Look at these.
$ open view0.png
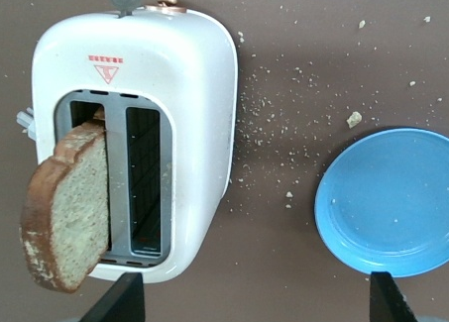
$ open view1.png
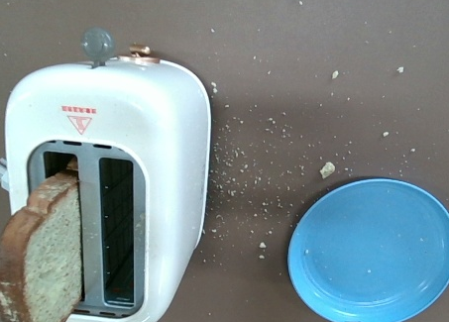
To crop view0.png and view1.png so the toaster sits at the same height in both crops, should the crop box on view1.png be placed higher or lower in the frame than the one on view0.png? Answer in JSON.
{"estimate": "lower"}
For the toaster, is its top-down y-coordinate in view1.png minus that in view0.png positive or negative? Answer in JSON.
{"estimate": "positive"}
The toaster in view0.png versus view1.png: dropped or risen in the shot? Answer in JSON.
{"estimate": "risen"}
